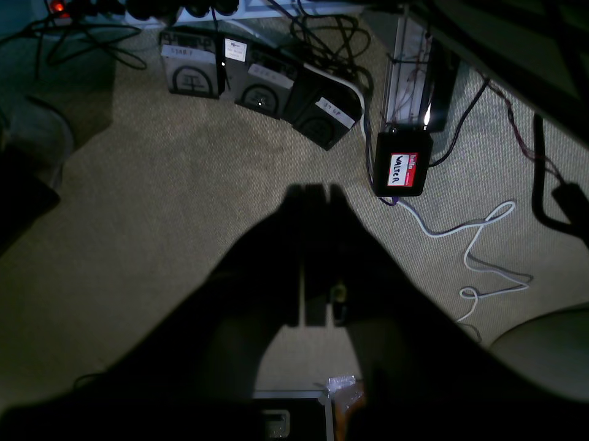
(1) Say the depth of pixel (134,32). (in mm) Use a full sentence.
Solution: Measured from the camera, pixel (134,32) is 576 millimetres away.
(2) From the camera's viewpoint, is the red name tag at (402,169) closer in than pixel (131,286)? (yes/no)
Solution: Yes
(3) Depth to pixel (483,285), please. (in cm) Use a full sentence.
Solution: Along the camera's viewing axis, pixel (483,285) is 105.0 centimetres out.
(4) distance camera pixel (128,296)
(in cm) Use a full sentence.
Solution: The camera sees pixel (128,296) at a depth of 105.8 centimetres.
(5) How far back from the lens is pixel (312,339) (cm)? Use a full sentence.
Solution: Along the camera's viewing axis, pixel (312,339) is 112.1 centimetres out.
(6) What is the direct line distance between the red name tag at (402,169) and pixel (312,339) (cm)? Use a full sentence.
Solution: Taking depth into account, the red name tag at (402,169) and pixel (312,339) are 70.5 centimetres apart.
